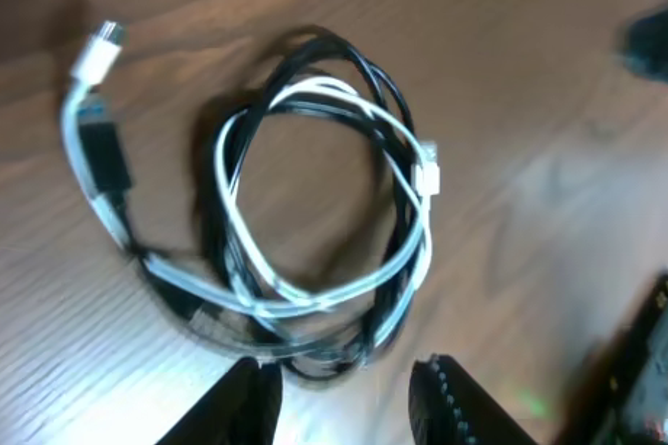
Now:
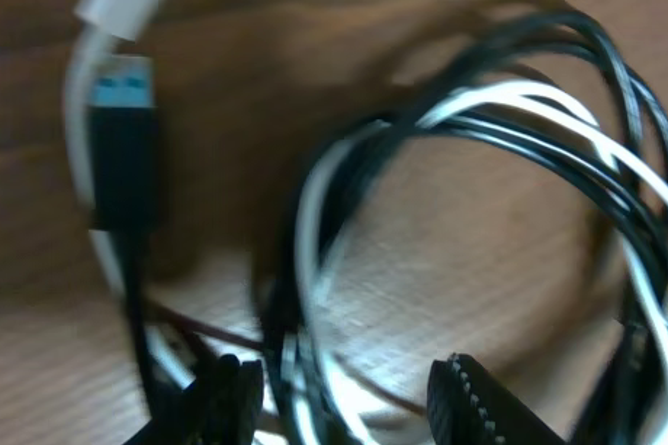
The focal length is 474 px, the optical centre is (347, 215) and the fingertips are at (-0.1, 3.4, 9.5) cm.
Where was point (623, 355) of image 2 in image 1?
[400, 220]
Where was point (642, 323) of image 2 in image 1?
[405, 197]
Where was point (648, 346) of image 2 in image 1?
[410, 210]
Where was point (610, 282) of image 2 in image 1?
[388, 182]
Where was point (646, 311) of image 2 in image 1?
[404, 188]
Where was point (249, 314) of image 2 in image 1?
[191, 237]
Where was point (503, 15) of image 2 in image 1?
[298, 41]
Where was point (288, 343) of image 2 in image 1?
[218, 247]
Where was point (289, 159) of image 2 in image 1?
[196, 140]
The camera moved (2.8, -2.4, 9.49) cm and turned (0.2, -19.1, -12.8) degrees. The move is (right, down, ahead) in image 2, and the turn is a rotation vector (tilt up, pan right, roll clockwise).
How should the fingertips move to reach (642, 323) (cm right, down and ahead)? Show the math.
Match in image 1: (405, 197)
Lens distortion: small
Corrected for the turn = (405, 197) rotated by (-0.2, 19.1, 12.8) degrees = (580, 231)
Shift in y = 231 - 323 = -92 px
Pixels from centre = 231 - 215 = 16 px
Depth = (focal length * move down - pixels from centre * move ahead) / shift = (474 * (-2.4) - 16 * 9.49) / (-92) = (-1137.6 - 151.84) / (-92) = -1289.44 / (-92) = 14.0 cm
Right of the camera = (x - centre x) * depth / focal length = (642 - 347) * 14.0 / 474 = 8.7 cm
Down from the camera = (y - centre y) * depth / focal length = (323 - 215) * 14.0 / 474 = 3.2 cm
From the fingertips = (right, down, depth) - fingertips = (8.7, 3.2, 14.0) - (-0.1, 3.4, 9.5) = (8.8, -0.2, 4.5) cm
Is that point where the fingertips would close? no
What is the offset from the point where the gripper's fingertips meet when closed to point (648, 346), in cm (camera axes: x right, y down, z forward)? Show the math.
Match in image 1: (410, 210)
Lens distortion: small
Corrected for the turn = (410, 210) rotated by (-0.2, 19.1, 12.8) degrees = (583, 246)
Shift in y = 246 - 346 = -100 px
Pixels from centre = 246 - 215 = 31 px
Depth = (focal length * move down - pixels from centre * move ahead) / shift = (474 * (-2.4) - 31 * 9.49) / (-100) = (-1137.6 - 294.19) / (-100) = -1431.79 / (-100) = 14.3 cm
Right of the camera = (x - centre x) * depth / focal length = (648 - 347) * 14.3 / 474 = 9.1 cm
Down from the camera = (y - centre y) * depth / focal length = (346 - 215) * 14.3 / 474 = 4.0 cm
From the fingertips = (right, down, depth) - fingertips = (9.1, 4.0, 14.3) - (-0.1, 3.4, 9.5) = (9.2, 0.6, 4.8) cm
Is that point where the fingertips would close? no
